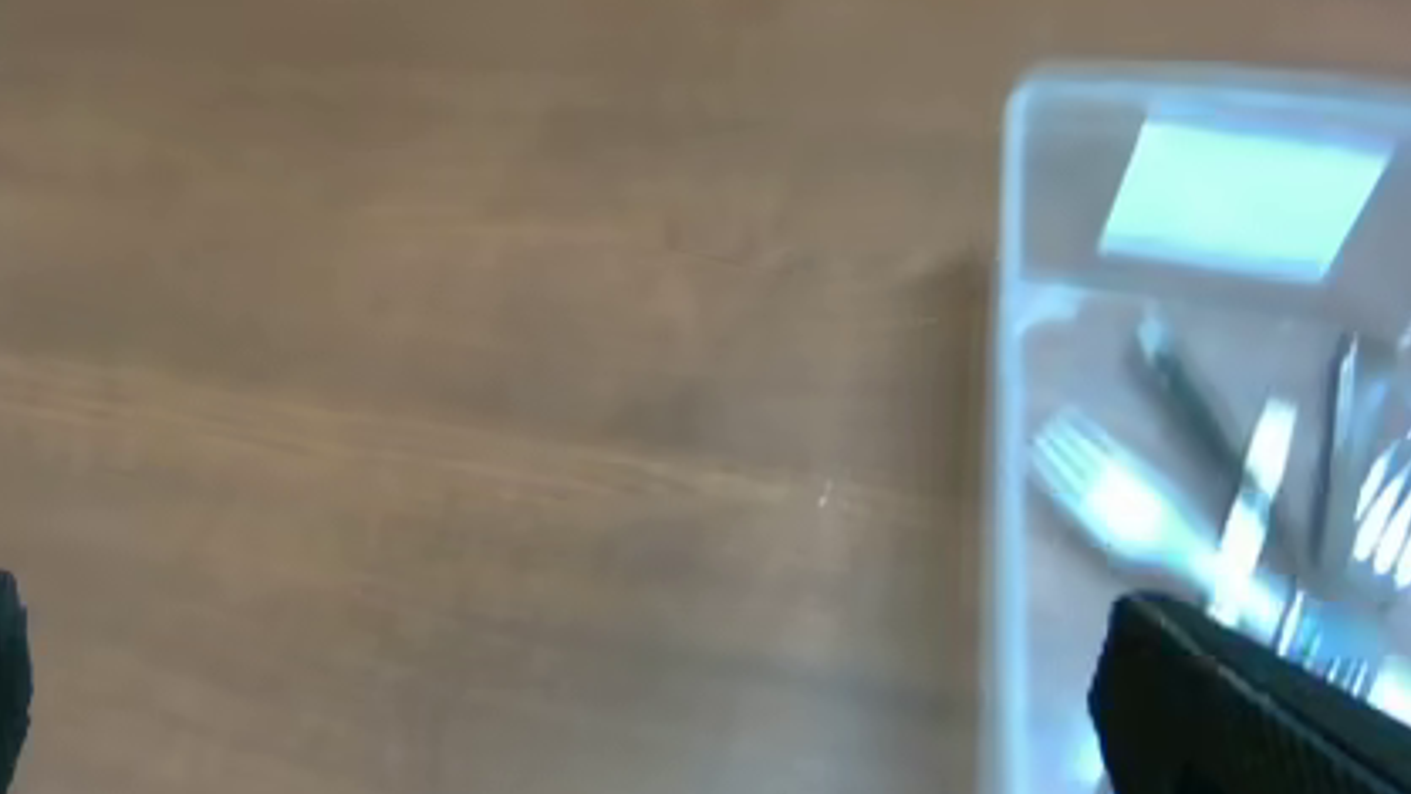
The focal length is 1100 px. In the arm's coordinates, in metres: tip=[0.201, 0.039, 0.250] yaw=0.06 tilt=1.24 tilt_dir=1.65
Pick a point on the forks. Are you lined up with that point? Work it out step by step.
Forks: at (1142, 511)
Where the gripper would land if lowered vertically: below the image
Offset right in the image ≈ 0.183 m
Offset up in the image ≈ 0.158 m
Image right, in the arm's axes = (cos(yaw), sin(yaw)) = (cos(0.06), sin(0.06)) = (0.998, 0.060)
Image up, in the arm's axes = (-sin(yaw), cos(yaw)) = (-0.060, 0.998)
Move = offset right × image right + offset up × image up = 0.183 × (0.998, 0.060) + 0.158 × (-0.060, 0.998) = (0.173, 0.169) m
Goal = tip + move = (0.201, 0.039) + (0.173, 0.169) = (0.374, 0.208) m
Distance to move = √(0.173² + 0.169²) = 0.242 m
Lined up (within 0.02 m)? 0.242 ≥ 0.02, so no
